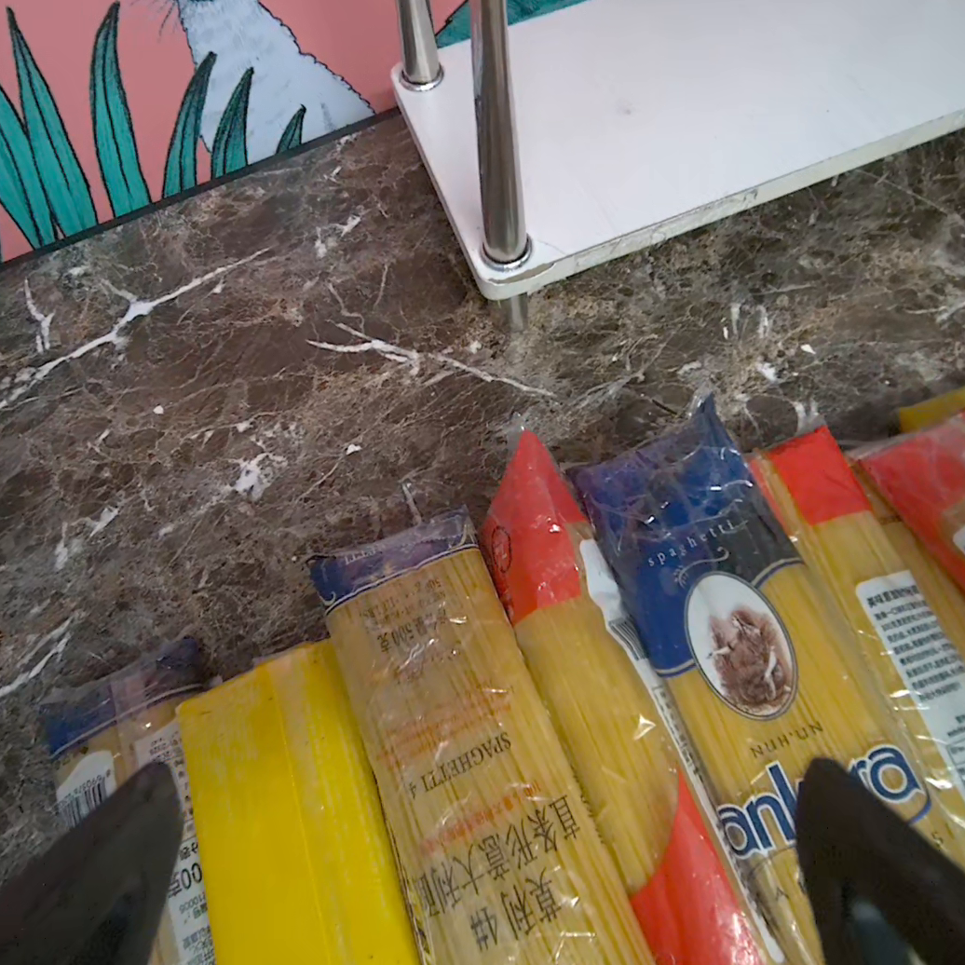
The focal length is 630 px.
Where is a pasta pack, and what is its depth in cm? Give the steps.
Position in the image: (509, 876)
Endpoints: (390, 827), (564, 755)
Size in the image = √((564 - 390)² + (827 - 755)²) = 188 px
Real size ≈ 7.6 cm
Distance from the camera = focal length × real size / size in the image = 630 × 7.6 / 188 = 25.5 cm
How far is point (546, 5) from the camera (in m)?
0.547
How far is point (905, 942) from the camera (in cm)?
7.4
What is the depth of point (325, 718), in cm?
29.7
